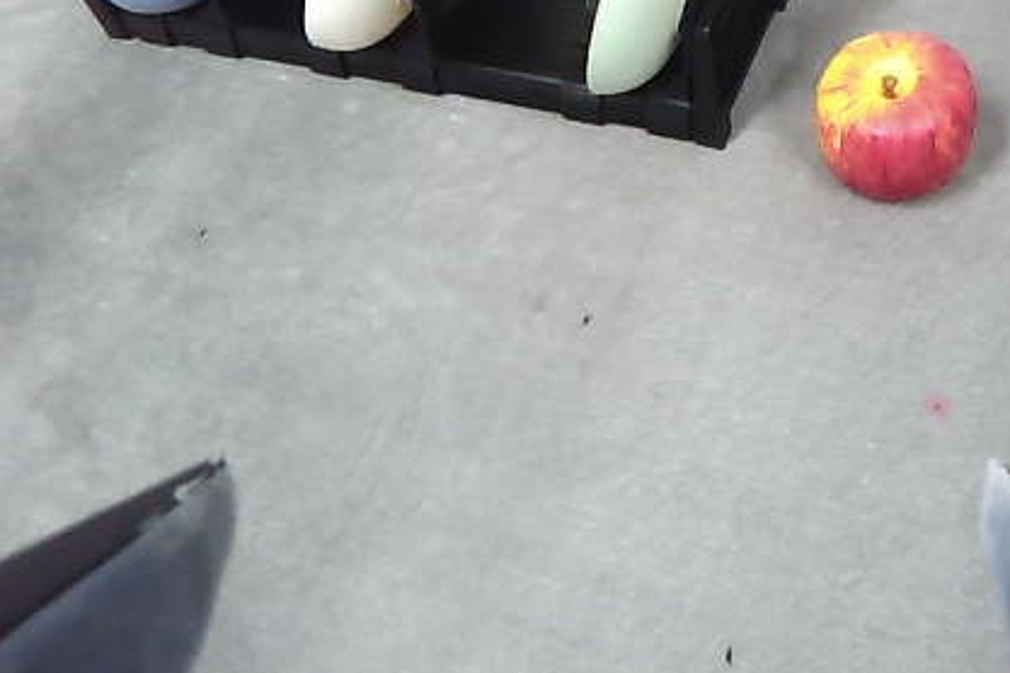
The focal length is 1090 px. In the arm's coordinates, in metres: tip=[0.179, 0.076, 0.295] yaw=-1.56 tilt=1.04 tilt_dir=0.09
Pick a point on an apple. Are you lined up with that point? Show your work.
Apple: at (897, 90)
Spot straight below the gripper: below the image
Error right in the image ≈ 0.088 m
Error up in the image ≈ 0.296 m
Image right, in the arm's axes = (cos(yaw), sin(yaw)) = (cos(-1.56), sin(-1.56)) = (0.011, -1.000)
Image up, in the arm's axes = (-sin(yaw), cos(yaw)) = (1.000, 0.011)
Move = error right * image right + error up * image up = 0.088 * (0.011, -1.000) + 0.296 * (1.000, 0.011) = (0.297, -0.085) m
New position = tip + move = (0.179, 0.076) + (0.297, -0.085) = (0.476, -0.009) m
Distance to move = sqrt(0.297^2 + (-0.085)^2) = 0.309 m
Lined up (within 0.02 m)? 0.309 >= 0.02, so no
